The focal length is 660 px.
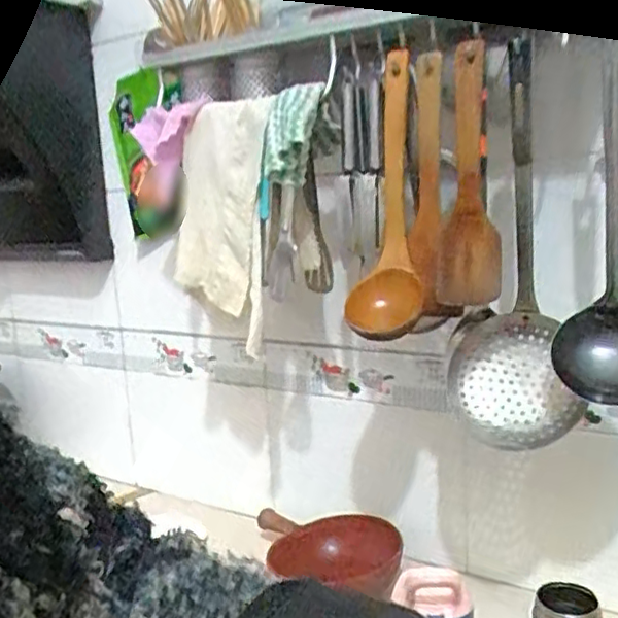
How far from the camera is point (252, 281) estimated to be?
81.1cm

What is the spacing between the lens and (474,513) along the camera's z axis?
0.909 meters

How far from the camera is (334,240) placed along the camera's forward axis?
2.732 ft

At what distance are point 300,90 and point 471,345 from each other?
350mm

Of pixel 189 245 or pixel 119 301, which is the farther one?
pixel 119 301

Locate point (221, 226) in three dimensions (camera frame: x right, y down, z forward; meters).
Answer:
(-0.108, -0.103, 0.821)

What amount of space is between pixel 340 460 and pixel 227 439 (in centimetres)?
22.1

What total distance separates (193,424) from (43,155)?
553 millimetres

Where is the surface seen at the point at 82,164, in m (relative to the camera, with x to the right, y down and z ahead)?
(-0.410, -0.263, 1.198)

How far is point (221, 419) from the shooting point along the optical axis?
114.1cm

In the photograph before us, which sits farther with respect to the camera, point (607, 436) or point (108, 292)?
point (108, 292)

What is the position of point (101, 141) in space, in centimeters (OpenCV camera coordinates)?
(-37.0, -29.8, 117.8)

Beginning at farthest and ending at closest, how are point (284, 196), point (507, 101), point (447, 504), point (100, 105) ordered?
1. point (100, 105)
2. point (447, 504)
3. point (284, 196)
4. point (507, 101)

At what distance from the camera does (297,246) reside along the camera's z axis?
798 mm

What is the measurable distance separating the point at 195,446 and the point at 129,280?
0.323 meters

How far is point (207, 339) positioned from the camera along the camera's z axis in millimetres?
1128

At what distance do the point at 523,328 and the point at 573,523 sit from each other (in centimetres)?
29.3

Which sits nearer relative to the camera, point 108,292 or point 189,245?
point 189,245

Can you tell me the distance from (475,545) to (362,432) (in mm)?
221

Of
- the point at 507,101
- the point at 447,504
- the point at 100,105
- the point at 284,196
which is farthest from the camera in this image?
the point at 100,105

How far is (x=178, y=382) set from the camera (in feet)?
3.873

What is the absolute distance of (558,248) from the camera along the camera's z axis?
0.867 meters

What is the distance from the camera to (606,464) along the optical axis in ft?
2.653
